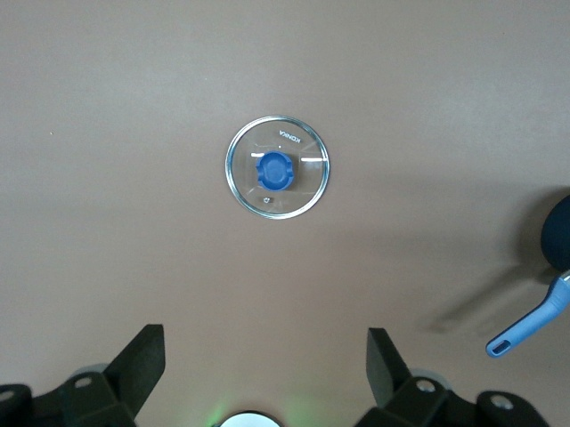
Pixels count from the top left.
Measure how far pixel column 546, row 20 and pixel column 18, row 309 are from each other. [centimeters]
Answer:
104.1 centimeters
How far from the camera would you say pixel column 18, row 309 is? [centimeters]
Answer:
67.3 centimeters
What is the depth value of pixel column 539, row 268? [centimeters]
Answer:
59.8 centimeters
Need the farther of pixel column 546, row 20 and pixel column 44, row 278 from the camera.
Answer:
pixel column 44, row 278
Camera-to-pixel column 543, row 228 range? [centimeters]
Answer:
57.4 centimeters
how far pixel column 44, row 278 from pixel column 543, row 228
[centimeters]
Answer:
90.3 centimeters
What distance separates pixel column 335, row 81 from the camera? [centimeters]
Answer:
54.5 centimeters
